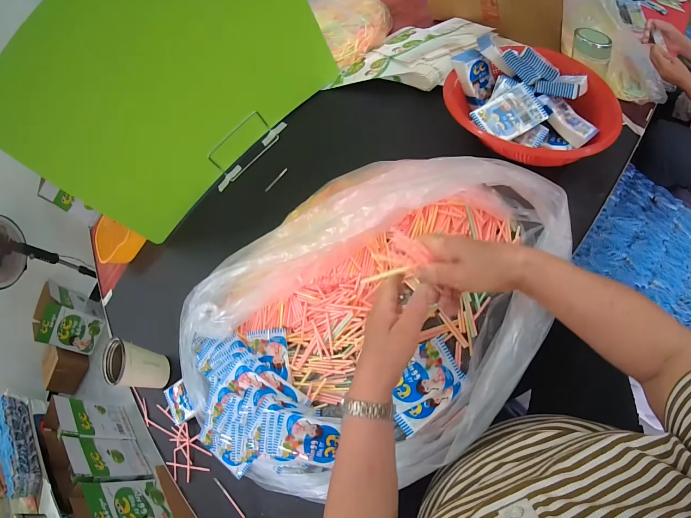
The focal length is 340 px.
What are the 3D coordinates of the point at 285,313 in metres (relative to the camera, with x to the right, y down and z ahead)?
(-0.093, 0.082, 0.506)

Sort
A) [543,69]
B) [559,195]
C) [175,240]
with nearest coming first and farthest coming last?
1. [559,195]
2. [543,69]
3. [175,240]

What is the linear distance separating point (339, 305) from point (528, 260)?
0.889 ft

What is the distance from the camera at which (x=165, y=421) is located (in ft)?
1.731

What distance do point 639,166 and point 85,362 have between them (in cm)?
282.0

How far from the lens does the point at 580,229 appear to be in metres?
0.391

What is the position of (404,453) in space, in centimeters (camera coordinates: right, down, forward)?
(6.9, 24.4, 36.4)

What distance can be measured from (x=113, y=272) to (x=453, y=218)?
0.883 meters

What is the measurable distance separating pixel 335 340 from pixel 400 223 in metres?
0.196

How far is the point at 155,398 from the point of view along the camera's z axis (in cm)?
56.3

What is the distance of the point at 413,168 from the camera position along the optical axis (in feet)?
1.252

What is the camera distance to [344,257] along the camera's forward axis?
48.2 centimetres

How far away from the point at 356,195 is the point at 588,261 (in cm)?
46.8

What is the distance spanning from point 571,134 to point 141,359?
0.809 m

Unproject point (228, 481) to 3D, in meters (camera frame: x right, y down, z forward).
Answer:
(-0.205, 0.357, 0.437)

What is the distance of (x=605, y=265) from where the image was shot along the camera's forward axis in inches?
20.06

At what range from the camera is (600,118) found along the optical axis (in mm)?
392

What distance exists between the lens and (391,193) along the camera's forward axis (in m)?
0.391

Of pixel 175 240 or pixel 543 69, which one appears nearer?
pixel 543 69

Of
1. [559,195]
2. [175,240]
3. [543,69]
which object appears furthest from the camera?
[175,240]

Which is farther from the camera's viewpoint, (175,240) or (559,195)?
(175,240)

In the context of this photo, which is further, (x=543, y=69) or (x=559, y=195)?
(x=543, y=69)

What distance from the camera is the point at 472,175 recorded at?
350 mm
